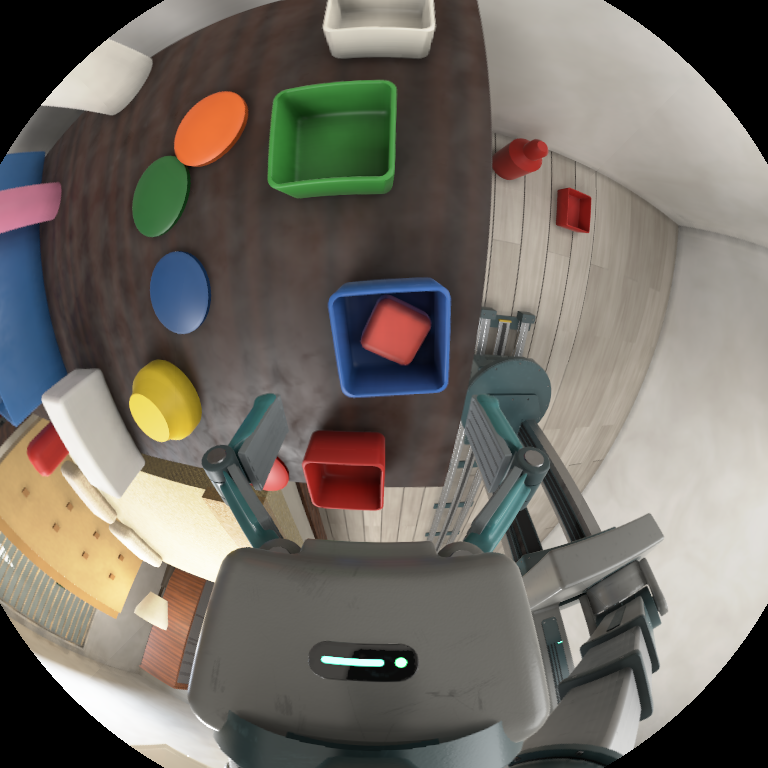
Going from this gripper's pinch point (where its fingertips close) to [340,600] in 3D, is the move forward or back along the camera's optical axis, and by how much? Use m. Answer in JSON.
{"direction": "back", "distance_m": 0.097}

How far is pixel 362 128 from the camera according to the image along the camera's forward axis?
0.153m

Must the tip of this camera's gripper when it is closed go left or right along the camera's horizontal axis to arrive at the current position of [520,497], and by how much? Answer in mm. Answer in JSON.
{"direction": "right", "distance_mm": 53}

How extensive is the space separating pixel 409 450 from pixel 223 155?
0.399 m

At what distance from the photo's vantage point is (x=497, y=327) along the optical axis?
3.640 feet

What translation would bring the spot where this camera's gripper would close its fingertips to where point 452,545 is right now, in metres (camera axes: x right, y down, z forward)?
(0.023, 0.029, -0.074)

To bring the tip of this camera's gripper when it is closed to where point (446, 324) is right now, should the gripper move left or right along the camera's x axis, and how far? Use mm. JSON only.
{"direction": "right", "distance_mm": 51}

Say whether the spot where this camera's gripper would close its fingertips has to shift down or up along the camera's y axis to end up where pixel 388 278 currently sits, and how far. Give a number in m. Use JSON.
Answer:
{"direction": "up", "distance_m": 0.110}

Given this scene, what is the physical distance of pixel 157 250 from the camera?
0.197 metres

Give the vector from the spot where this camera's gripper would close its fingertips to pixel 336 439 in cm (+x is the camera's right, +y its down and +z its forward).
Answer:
(-5.0, 4.8, 16.1)

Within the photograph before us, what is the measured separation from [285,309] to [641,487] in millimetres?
2263

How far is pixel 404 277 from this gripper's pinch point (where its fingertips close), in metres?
0.146

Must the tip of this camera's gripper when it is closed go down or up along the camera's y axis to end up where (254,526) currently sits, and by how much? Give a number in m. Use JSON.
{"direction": "down", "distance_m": 0.028}

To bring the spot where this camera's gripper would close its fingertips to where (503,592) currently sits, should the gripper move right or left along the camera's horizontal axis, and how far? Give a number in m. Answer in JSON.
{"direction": "right", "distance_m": 0.028}

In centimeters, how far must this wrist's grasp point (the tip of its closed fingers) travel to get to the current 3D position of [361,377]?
11.7

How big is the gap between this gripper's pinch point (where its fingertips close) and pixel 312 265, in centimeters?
16.2

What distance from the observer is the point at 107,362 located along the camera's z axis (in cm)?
26.5

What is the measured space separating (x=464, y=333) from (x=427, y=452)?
161 mm

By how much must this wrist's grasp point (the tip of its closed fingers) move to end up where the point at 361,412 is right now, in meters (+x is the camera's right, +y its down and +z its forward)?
(-0.021, 0.017, 0.165)

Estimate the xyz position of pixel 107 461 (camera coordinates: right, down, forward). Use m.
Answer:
(-0.480, 0.135, 0.268)
